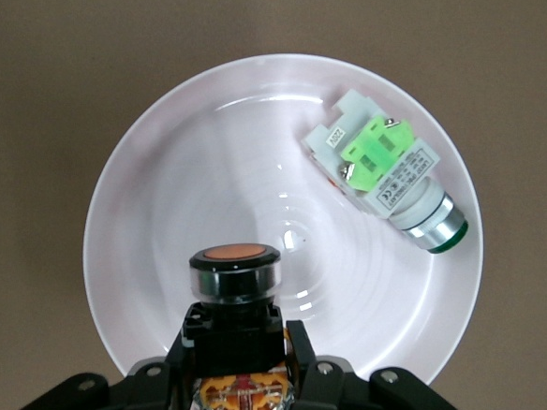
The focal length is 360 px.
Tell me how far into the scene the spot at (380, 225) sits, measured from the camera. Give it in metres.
Approximately 0.185 m
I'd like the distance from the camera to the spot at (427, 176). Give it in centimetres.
Approximately 16.4 cm
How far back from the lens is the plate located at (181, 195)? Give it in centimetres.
Approximately 17.2 cm
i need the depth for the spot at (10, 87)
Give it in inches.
Approximately 6.4 in
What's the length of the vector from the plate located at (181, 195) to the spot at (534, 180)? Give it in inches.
Approximately 7.3 in
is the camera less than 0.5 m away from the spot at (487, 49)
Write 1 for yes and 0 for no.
1
